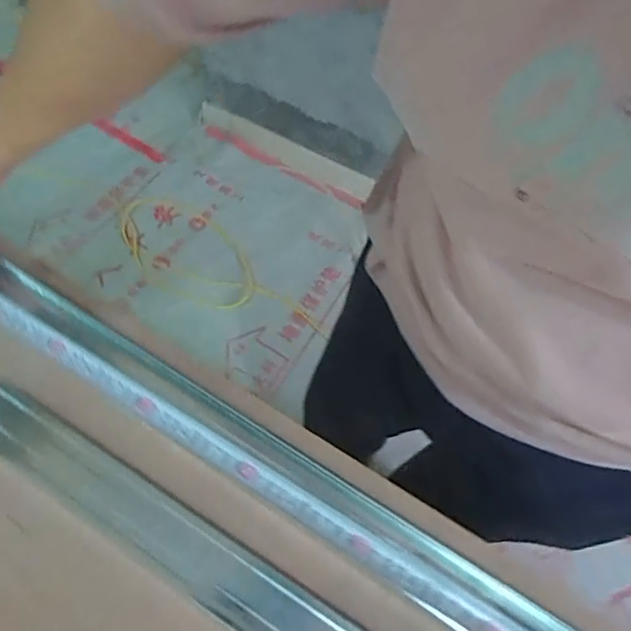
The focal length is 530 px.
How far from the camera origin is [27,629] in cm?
40.3

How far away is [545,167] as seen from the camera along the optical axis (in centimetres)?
22.6

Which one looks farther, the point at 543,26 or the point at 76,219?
the point at 76,219

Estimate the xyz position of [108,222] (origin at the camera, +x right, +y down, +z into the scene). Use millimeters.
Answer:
(-601, -271, 1435)

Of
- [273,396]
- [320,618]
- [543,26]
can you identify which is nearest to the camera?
[543,26]

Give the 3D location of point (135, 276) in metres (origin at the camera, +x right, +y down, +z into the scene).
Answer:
(-0.489, -0.109, 1.359)

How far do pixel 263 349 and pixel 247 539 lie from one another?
3.000 ft

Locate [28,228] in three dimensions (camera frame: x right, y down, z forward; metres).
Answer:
(-0.792, -0.242, 1.336)

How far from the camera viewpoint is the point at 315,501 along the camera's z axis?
431mm

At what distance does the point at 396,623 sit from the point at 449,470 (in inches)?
21.35

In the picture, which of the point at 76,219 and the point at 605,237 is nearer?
the point at 605,237

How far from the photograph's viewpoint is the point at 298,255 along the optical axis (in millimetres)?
1500

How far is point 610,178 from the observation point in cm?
21.2

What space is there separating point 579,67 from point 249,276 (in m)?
1.282

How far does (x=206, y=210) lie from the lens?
1.511 m

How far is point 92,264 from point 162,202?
0.278 m

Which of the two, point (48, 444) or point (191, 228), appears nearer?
point (48, 444)

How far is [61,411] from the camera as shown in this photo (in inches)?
17.42

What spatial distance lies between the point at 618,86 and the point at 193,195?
1435 mm

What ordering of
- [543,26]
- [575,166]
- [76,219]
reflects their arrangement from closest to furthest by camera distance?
[543,26] → [575,166] → [76,219]

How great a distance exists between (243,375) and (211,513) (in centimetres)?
84.7

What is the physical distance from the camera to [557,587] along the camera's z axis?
129.0cm

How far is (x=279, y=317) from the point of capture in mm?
1399
